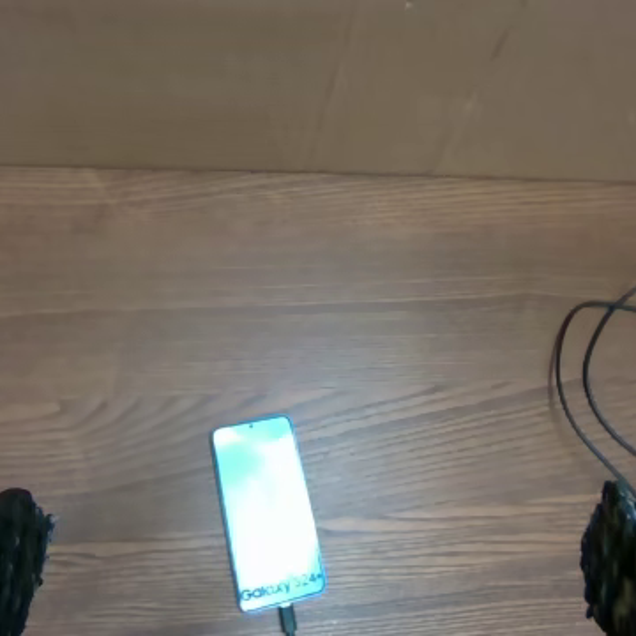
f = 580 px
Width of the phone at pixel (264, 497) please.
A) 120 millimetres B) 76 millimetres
B
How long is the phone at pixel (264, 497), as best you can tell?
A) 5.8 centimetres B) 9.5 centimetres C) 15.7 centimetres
C
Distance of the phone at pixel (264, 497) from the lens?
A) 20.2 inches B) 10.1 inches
A
